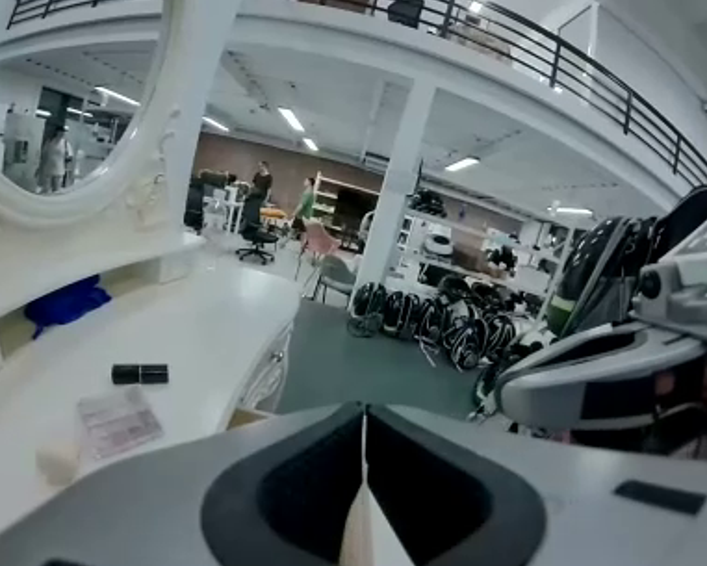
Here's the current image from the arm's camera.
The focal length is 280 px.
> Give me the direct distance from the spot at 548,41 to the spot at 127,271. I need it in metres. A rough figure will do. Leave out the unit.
4.4
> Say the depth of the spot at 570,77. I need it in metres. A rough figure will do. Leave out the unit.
2.3
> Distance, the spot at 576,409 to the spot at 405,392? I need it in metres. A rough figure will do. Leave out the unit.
1.8
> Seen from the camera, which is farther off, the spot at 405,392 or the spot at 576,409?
spot at 405,392
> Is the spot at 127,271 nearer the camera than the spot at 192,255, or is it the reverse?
spot at 127,271
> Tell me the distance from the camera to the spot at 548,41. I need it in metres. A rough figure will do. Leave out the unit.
2.3
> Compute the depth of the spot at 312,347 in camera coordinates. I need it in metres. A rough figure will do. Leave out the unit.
2.1
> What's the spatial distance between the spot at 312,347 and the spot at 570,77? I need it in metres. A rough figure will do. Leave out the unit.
4.1
